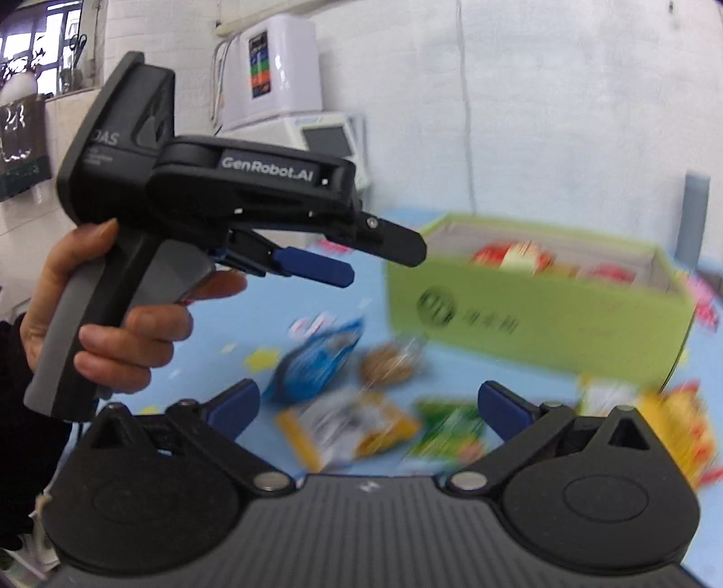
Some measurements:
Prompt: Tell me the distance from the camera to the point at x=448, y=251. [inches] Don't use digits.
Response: Seventeen inches.

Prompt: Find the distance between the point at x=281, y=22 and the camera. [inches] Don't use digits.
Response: Twenty-three inches.

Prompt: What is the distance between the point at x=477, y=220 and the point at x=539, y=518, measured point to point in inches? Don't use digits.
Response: Sixteen inches.

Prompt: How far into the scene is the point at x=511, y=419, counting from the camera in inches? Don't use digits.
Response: Four inches.

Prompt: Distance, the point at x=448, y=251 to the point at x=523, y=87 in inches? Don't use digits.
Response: Nineteen inches.

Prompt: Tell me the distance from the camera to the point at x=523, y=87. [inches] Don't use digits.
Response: Twenty-two inches.

